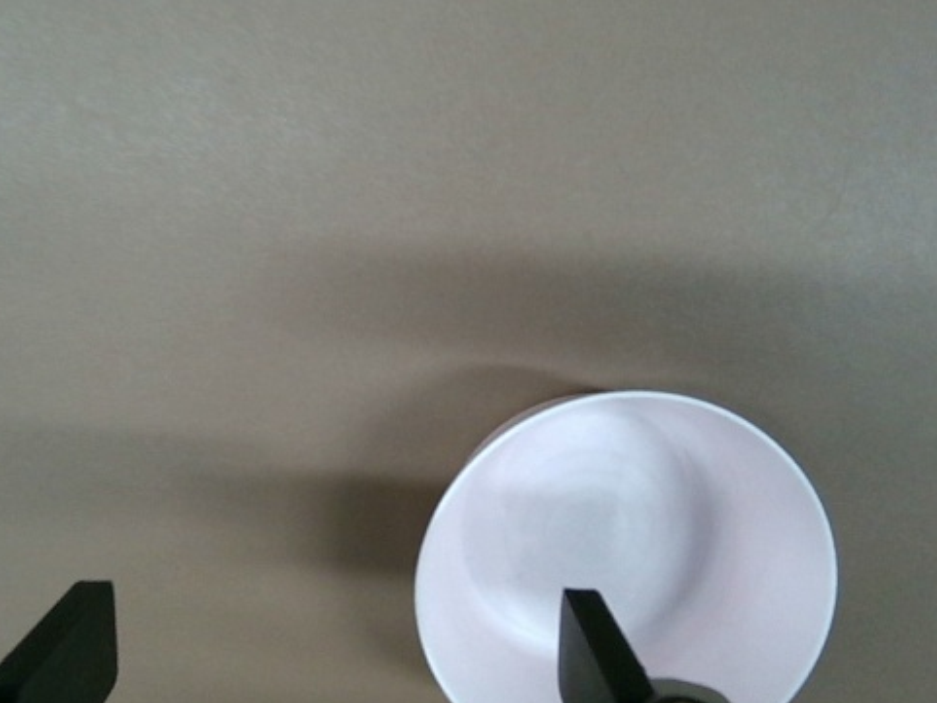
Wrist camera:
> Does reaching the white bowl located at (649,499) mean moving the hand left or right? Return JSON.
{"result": "right"}
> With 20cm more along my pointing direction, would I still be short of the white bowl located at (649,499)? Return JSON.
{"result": false}
